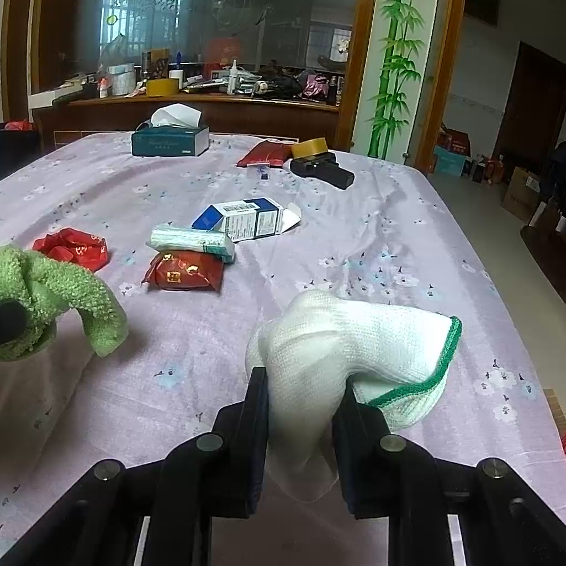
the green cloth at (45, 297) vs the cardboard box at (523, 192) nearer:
green cloth
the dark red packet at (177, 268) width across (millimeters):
34
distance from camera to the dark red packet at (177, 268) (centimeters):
28
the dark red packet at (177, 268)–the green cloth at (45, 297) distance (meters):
0.15
